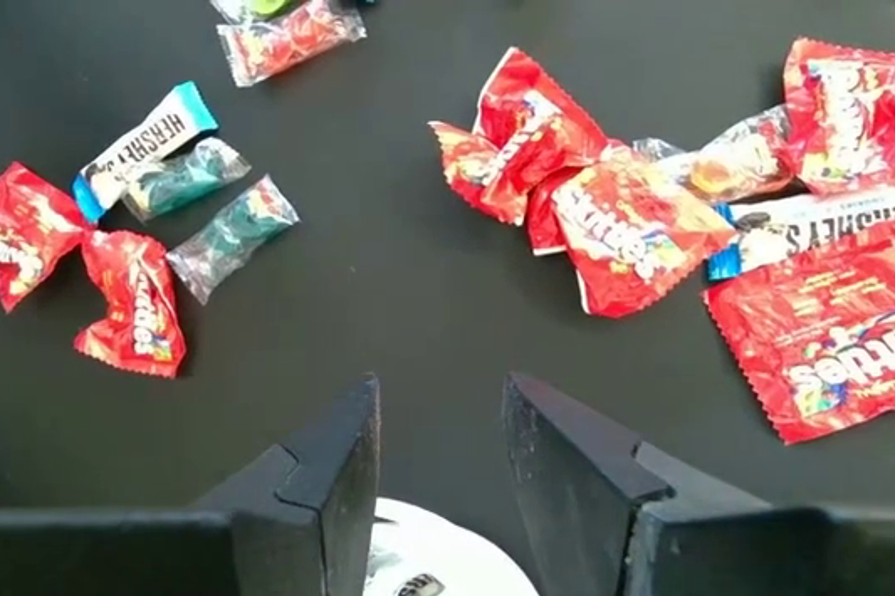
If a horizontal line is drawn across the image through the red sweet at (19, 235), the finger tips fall below it.
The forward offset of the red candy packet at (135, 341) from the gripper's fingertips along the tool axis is 172 mm.
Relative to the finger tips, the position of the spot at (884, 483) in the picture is lower.
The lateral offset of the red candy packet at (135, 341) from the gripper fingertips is 154 mm to the left.
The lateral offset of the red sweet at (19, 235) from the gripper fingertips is 233 mm to the left.
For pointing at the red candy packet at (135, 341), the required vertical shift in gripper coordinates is down.
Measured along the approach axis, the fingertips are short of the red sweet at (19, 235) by 212 mm.
